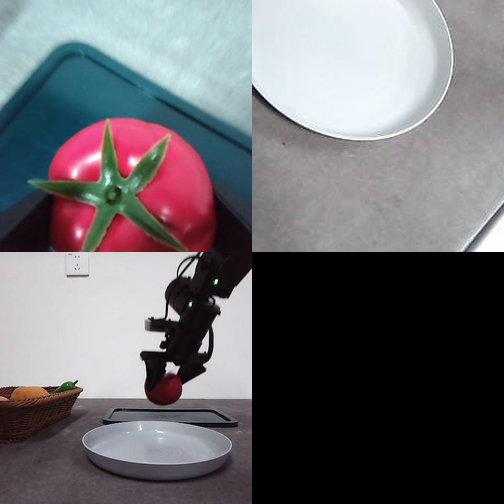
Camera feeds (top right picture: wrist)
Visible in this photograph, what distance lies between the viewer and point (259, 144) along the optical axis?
0.360 m

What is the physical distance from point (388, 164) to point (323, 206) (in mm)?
62

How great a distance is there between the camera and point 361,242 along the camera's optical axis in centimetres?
35.9

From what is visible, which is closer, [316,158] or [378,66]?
[316,158]

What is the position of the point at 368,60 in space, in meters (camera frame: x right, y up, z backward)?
(-0.008, 0.055, -0.416)

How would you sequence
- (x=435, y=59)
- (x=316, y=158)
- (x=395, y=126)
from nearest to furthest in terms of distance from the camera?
(x=316, y=158) < (x=395, y=126) < (x=435, y=59)

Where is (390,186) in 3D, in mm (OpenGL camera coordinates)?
(10, -47, -383)

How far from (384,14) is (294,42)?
0.295 feet

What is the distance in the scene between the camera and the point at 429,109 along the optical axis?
40.8cm

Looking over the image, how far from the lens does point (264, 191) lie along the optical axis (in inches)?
13.71

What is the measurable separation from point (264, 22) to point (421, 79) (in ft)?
0.451

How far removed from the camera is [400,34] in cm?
43.8

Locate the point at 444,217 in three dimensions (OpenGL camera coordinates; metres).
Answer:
(0.052, -0.071, -0.389)

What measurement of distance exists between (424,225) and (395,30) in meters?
0.171

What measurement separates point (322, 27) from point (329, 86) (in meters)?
0.054

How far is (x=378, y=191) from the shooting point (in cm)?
37.8

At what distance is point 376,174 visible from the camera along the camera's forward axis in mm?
383

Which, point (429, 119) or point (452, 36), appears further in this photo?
point (452, 36)

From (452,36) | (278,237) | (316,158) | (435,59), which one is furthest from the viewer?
(452,36)

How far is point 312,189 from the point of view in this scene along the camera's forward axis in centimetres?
36.1

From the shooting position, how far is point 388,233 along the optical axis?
36.8cm

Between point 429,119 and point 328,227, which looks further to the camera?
point 429,119
